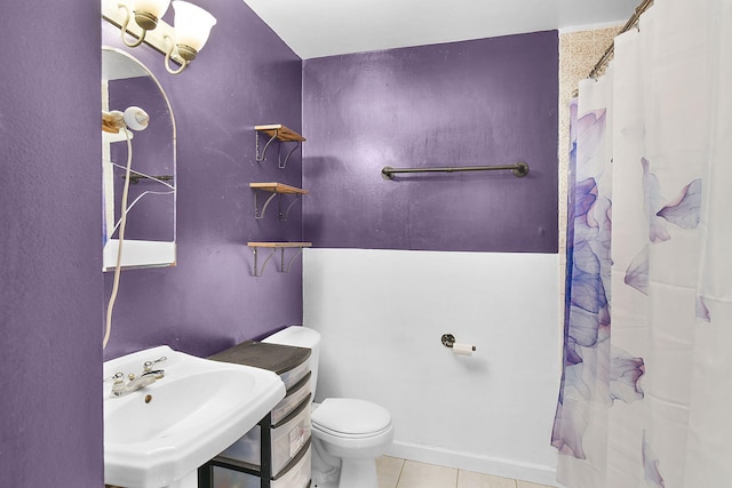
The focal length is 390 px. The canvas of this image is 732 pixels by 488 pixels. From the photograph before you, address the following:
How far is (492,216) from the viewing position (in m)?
2.20

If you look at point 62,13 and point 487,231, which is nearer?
point 62,13

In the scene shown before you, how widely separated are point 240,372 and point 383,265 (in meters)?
1.20

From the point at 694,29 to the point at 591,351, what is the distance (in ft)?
3.81

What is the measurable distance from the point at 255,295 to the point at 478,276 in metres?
1.25

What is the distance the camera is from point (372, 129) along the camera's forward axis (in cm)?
238

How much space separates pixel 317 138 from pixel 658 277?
2.00 meters

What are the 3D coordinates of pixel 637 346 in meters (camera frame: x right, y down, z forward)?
(0.80, 0.30, 1.14)

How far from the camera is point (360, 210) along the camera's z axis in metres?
2.41

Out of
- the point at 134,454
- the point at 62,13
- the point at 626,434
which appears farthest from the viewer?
the point at 626,434

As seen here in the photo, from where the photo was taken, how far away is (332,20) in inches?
79.8

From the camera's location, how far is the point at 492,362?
7.24 ft

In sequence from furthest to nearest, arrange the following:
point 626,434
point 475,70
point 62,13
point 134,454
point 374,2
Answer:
1. point 475,70
2. point 374,2
3. point 626,434
4. point 134,454
5. point 62,13

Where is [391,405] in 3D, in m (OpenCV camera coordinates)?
(0.16, 1.00, 2.38)

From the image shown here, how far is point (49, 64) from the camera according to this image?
46 centimetres

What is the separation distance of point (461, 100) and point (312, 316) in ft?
5.28

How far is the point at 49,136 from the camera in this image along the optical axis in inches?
18.1

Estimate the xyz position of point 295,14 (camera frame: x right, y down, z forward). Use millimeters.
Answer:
(-360, -1176, 1972)

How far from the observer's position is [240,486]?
4.72 ft

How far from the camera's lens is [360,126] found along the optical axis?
239cm

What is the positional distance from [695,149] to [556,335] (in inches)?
58.6

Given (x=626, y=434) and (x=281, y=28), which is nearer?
(x=626, y=434)
